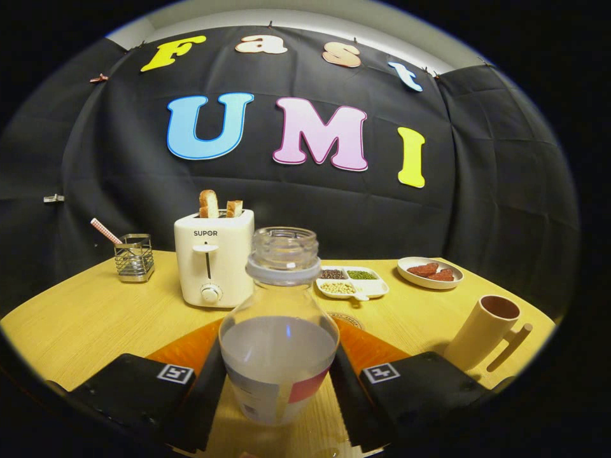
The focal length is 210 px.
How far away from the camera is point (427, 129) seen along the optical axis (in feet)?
2.654

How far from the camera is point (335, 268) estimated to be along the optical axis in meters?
0.560

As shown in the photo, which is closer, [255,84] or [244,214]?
[244,214]

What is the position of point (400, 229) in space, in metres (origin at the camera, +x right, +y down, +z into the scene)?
(0.407, 0.001, 0.833)

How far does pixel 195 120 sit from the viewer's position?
573 mm

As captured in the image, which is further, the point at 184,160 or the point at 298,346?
the point at 184,160

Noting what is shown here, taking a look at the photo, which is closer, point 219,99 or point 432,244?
point 219,99

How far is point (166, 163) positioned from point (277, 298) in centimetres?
73.2

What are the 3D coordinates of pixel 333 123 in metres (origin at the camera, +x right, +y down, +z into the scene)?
(0.117, -0.461, 0.697)

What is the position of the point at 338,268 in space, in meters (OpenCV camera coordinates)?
(0.092, 0.122, 0.559)

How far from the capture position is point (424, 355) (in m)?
0.070

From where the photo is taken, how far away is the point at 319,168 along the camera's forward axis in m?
0.712

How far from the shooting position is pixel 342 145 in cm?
71.8

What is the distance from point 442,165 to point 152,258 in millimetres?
1268

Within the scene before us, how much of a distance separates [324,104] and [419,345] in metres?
0.881

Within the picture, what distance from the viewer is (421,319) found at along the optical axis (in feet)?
1.061

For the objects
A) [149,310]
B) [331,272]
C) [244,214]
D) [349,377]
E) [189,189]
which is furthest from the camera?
[189,189]

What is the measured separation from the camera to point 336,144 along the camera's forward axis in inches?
28.10

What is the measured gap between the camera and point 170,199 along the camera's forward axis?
0.598m

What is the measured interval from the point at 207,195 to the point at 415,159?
0.866 m

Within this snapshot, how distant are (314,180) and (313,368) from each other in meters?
0.689

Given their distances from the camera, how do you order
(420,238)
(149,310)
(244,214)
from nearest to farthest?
(149,310) → (244,214) → (420,238)

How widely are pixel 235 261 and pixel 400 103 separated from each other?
1.055 meters
